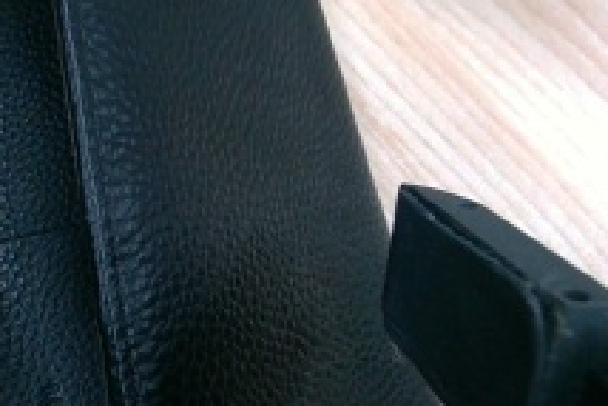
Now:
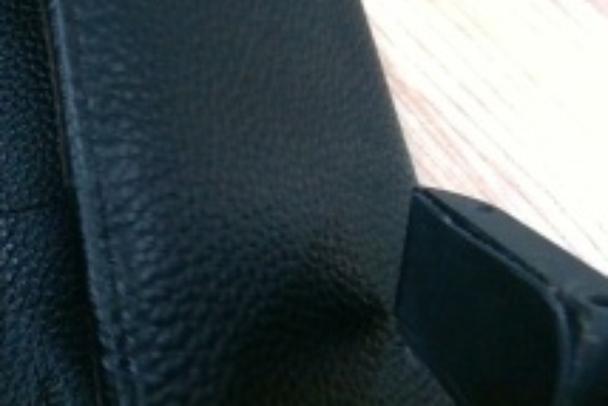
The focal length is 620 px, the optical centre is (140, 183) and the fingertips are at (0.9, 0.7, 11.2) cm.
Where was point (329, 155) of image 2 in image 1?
[303, 191]
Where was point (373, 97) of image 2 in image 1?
[343, 137]
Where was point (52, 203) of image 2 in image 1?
[53, 229]
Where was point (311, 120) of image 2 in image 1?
[288, 159]
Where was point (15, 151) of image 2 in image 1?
[22, 182]
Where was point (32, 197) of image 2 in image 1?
[36, 223]
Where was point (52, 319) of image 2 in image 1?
[53, 334]
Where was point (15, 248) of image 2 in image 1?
[20, 269]
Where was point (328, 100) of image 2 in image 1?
[302, 141]
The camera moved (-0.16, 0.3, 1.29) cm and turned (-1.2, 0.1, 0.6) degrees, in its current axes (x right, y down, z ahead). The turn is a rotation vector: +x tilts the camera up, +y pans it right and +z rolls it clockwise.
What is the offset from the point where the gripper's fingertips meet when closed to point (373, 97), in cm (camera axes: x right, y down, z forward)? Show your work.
Match in image 1: (343, 137)
Lens distortion: small
With the camera's turn undone = (343, 137) rotated by (1.2, -0.1, -0.6) degrees = (342, 122)
Shift in x = 342 - 373 = -31 px
Pixels from centre = 342 - 140 = 202 px
Depth = (focal length * move right - pixels from centre * move ahead) / shift = (620 * (-0.16) - 202 * 1.29) / (-31) = (-99.2 - 260.58) / (-31) = -359.78 / (-31) = 11.6 cm
Right of the camera = (x - centre x) * depth / focal length = (373 - 140) * 11.6 / 620 = 4.4 cm
Down from the camera = (y - centre y) * depth / focal length = (97 - 183) * 11.6 / 620 = -1.6 cm
From the fingertips = (right, down, depth) - fingertips = (4.4, -1.6, 11.6) - (0.9, 0.7, 11.2) = (3.5, -2.3, 0.4) cm
Is that point where the fingertips would close? no
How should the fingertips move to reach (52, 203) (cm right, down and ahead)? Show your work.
Match in image 1: (53, 229)
Lens distortion: small
With the camera's turn undone = (53, 229) rotated by (1.2, -0.1, -0.6) degrees = (52, 217)
Shift in y = 217 - 203 = 14 px
Pixels from centre = 217 - 183 = 34 px
Depth = (focal length * move down - pixels from centre * move ahead) / shift = (620 * 0.3 - 34 * 1.29) / 14 = (186 - 43.86) / 14 = 142.14 / 14 = 10.2 cm
Right of the camera = (x - centre x) * depth / focal length = (52 - 140) * 10.2 / 620 = -1.4 cm
Down from the camera = (y - centre y) * depth / focal length = (203 - 183) * 10.2 / 620 = 0.3 cm
From the fingertips = (right, down, depth) - fingertips = (-1.4, 0.3, 10.2) - (0.9, 0.7, 11.2) = (-2.3, -0.4, -1.0) cm
Is that point where the fingertips would close? maybe
